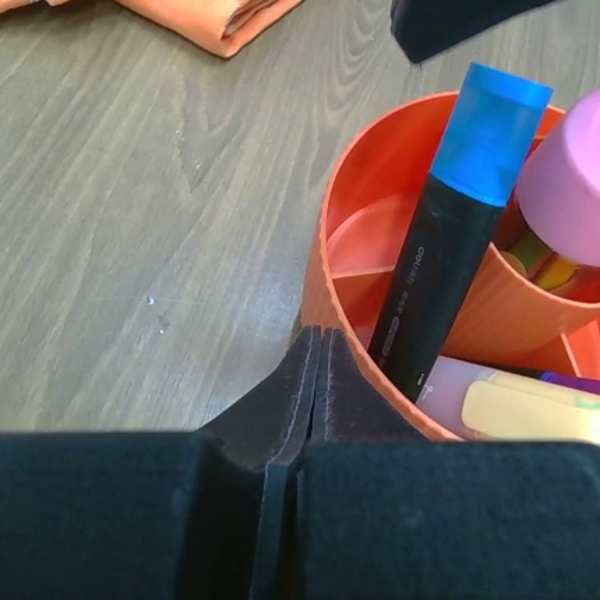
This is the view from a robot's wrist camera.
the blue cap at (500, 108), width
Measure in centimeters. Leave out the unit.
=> 2.3
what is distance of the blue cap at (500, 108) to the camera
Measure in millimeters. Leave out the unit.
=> 142
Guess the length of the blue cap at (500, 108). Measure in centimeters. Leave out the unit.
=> 3.2
